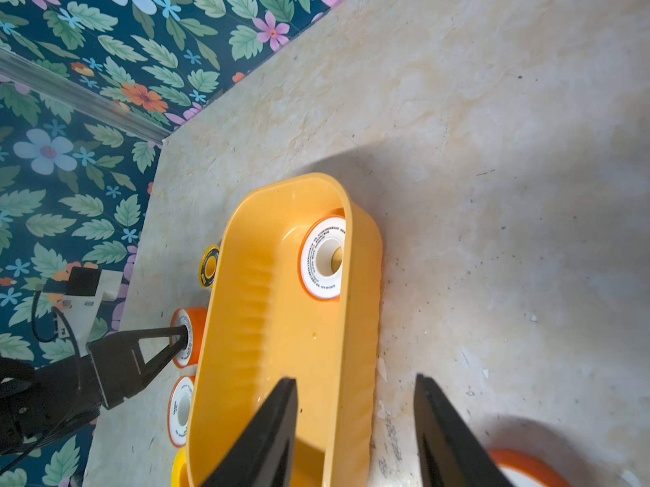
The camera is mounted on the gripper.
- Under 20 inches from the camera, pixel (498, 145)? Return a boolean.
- True
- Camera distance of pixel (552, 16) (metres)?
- 0.182 metres
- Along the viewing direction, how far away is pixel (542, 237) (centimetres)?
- 16.2 centimetres
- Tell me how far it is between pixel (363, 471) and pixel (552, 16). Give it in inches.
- 13.0 inches
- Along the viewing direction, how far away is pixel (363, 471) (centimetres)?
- 18.9 centimetres
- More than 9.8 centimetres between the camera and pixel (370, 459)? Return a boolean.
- True
